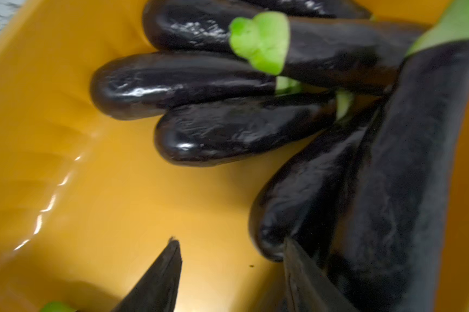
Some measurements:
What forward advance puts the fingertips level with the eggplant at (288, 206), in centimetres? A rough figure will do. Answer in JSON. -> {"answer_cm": 2}
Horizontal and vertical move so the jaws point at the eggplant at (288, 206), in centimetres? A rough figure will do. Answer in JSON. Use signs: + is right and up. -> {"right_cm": 3, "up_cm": 1}
